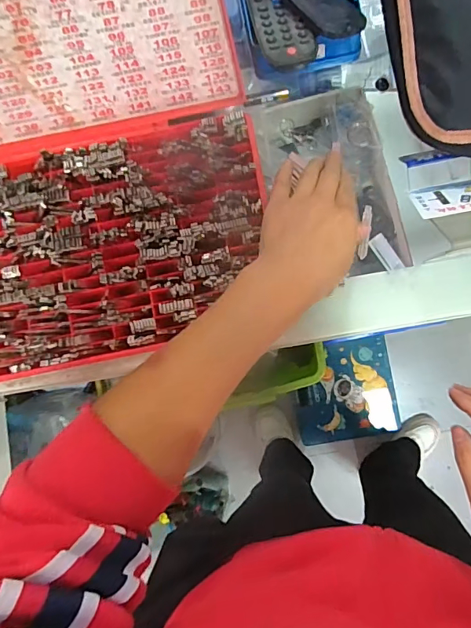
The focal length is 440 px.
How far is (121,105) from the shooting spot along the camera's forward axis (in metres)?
0.392

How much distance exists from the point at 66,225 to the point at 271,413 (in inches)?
36.43

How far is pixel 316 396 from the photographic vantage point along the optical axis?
1212mm

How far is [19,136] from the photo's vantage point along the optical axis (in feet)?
1.337

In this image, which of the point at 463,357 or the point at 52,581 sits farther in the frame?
the point at 463,357

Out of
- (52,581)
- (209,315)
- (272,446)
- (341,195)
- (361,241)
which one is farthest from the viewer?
(272,446)

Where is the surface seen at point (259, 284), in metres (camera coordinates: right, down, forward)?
(0.018, -0.020, 0.294)

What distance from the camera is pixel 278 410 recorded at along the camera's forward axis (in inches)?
48.37

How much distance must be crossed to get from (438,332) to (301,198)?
1031mm

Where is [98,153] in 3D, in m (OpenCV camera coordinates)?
(-0.110, -0.134, 0.379)

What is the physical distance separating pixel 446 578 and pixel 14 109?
52.2 cm

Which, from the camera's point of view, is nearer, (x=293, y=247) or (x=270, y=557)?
(x=293, y=247)

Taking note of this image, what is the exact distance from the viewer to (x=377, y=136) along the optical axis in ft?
2.003

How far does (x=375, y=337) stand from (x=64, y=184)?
96.8cm

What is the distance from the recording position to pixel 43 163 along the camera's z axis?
0.389 meters

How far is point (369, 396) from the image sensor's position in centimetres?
118.8

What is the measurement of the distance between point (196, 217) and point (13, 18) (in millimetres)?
204

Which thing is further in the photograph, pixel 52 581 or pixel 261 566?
pixel 261 566

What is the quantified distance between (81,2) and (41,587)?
38.6cm

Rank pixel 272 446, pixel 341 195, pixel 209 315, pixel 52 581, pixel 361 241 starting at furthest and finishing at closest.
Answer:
pixel 272 446 > pixel 361 241 > pixel 341 195 > pixel 209 315 > pixel 52 581

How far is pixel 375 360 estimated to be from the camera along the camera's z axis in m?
1.183

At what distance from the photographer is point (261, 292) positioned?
292mm

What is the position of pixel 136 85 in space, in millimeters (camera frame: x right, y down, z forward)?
(-81, -195, 382)
